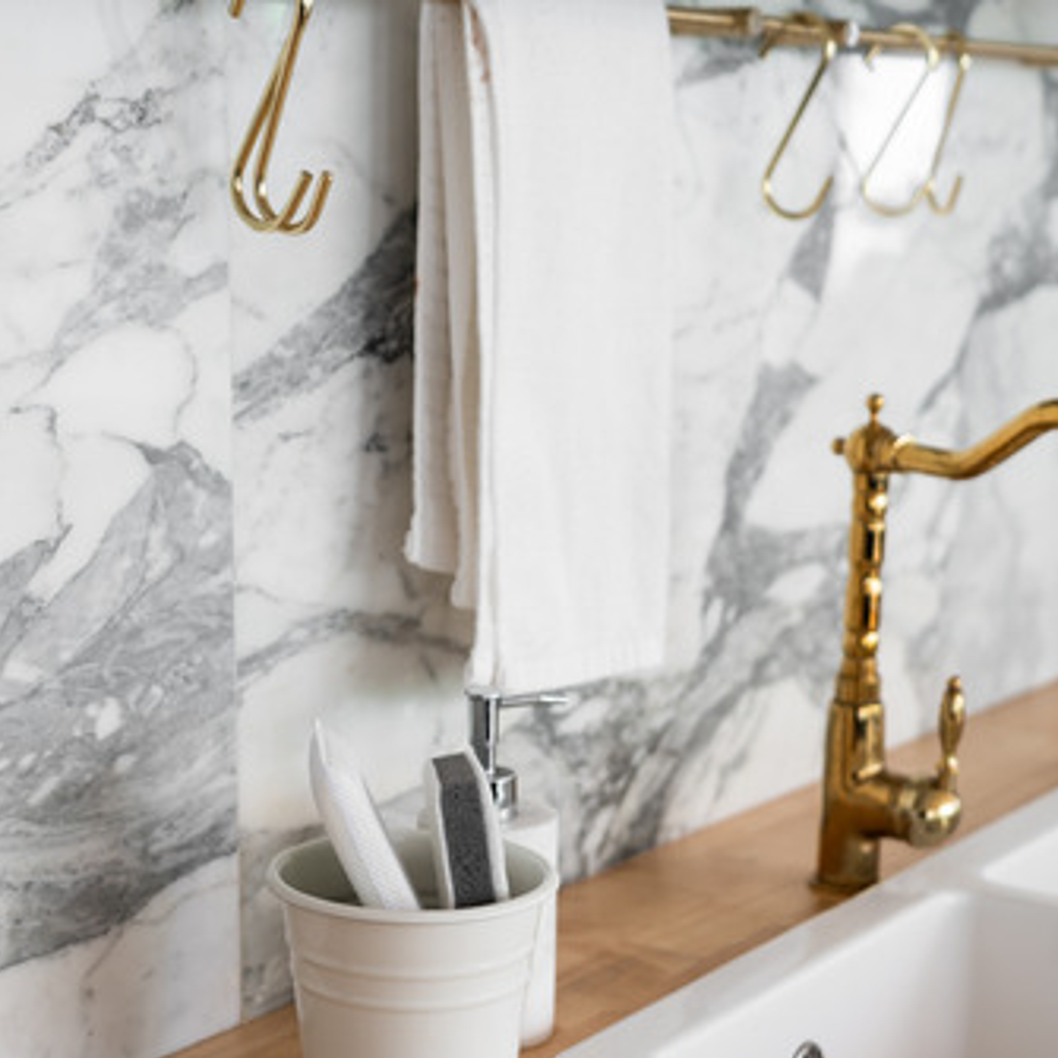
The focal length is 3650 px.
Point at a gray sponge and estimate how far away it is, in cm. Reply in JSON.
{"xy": [465, 832], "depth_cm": 178.2}
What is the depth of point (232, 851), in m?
1.900
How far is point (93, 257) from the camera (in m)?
1.763
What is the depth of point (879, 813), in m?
2.160
